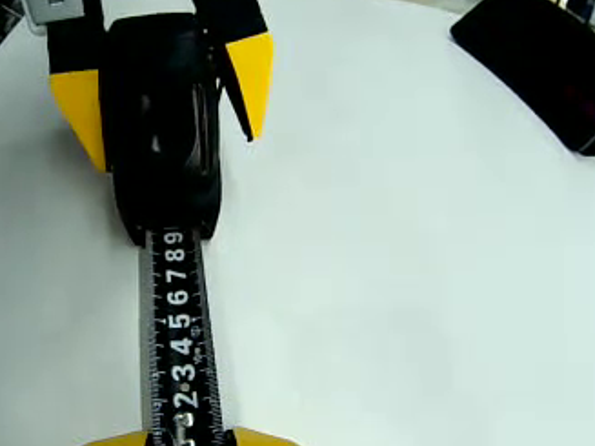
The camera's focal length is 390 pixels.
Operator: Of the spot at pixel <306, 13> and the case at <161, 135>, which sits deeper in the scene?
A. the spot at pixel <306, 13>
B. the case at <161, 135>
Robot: A
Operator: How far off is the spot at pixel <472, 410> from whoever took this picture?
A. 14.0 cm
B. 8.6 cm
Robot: A
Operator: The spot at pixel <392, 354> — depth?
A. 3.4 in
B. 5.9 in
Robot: B
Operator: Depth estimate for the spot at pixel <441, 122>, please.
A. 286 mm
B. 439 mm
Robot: A
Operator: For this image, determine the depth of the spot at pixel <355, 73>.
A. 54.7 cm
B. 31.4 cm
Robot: B
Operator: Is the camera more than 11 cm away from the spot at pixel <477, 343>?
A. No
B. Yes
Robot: B
